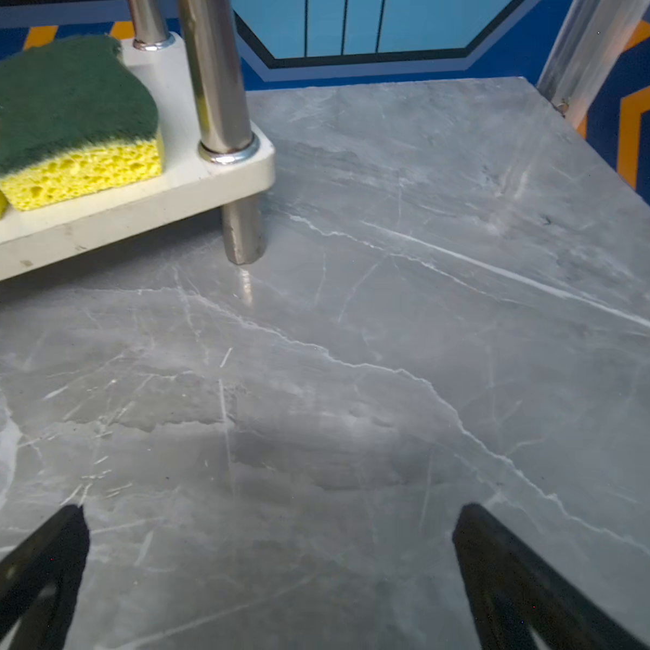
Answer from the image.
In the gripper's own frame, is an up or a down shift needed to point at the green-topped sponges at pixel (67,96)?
Up
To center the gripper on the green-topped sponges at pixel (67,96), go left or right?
Left
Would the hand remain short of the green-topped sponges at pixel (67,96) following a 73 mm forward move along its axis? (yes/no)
Yes
